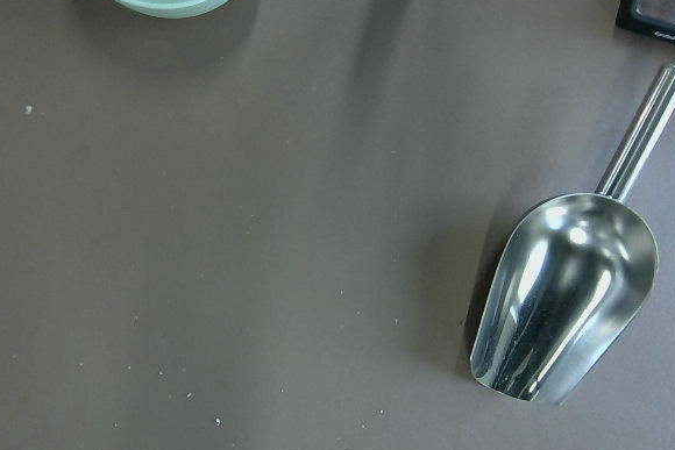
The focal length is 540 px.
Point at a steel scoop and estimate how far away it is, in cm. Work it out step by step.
Position in the image: (577, 265)
Opposite edges: (551, 199), (652, 283)
Apparent size = √((652 − 551)² + (283 − 199)²) = 131 px
Real size ≈ 8.3 cm
Depth = focal length × real size / apparent size = 540 × 8.3 / 131 = 34.2 cm
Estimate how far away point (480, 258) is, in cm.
38.0
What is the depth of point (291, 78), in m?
0.383
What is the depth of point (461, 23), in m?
0.387
